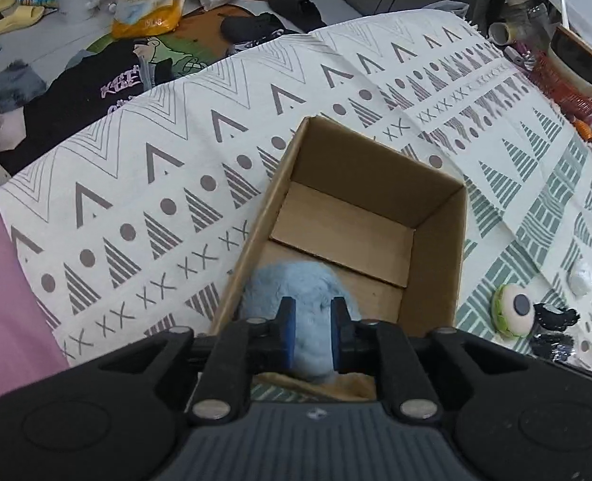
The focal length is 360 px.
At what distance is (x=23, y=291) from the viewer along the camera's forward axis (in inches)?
9.95

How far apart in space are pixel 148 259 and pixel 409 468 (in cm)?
29.3

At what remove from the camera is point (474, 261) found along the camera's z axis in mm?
362

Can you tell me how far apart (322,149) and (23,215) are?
299 mm

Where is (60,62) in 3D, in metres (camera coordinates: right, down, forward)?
(-0.777, -0.558, 0.850)

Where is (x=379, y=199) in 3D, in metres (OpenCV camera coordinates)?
(0.080, -0.040, 0.334)

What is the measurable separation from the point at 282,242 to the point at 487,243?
0.242 meters

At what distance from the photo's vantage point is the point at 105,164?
0.311 meters

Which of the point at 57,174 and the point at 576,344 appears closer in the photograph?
the point at 57,174

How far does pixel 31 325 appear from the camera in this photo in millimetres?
245

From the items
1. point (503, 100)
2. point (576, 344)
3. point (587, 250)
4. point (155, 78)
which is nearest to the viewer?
point (576, 344)

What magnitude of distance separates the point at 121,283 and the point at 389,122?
0.345 m

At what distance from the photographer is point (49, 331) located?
0.249 metres

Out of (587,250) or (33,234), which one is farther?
(587,250)

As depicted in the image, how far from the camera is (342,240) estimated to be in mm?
333

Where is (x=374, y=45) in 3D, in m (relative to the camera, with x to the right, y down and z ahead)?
(0.116, -0.294, 0.470)

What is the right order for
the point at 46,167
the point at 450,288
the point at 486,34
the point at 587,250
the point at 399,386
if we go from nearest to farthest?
the point at 399,386, the point at 450,288, the point at 46,167, the point at 587,250, the point at 486,34

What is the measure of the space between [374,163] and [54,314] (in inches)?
12.37

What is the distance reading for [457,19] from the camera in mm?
578

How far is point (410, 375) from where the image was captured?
0.072 meters

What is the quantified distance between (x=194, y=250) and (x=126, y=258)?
0.209 ft

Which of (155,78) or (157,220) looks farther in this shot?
(155,78)

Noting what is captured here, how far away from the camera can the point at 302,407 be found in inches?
2.46
